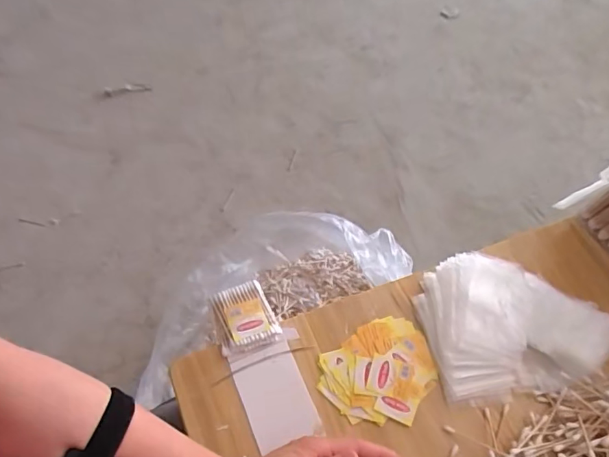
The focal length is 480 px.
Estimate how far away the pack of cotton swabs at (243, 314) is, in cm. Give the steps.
Edges: (233, 287), (257, 349)
Actual size ≈ 6.7 cm
Size in the image = √((257 - 233)² + (349 - 287)²) = 66 px
Depth = focal length × actual size / size in the image = 480 × 6.7 / 66 = 48.7 cm
